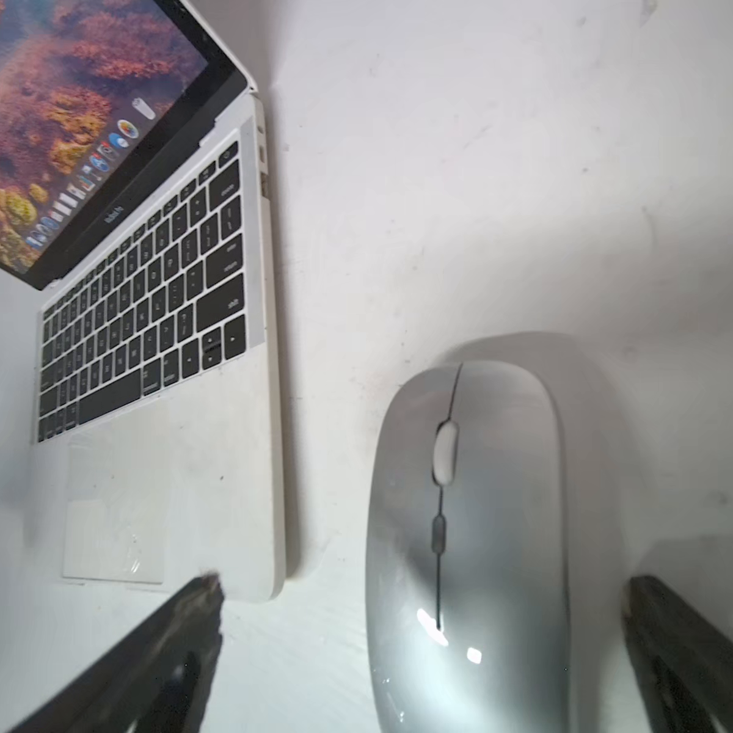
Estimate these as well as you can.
Prompt: Move the jaws to point at the laptop at (55, 128): how far each way?
Response: 20.8 centimetres left / 9.5 centimetres up

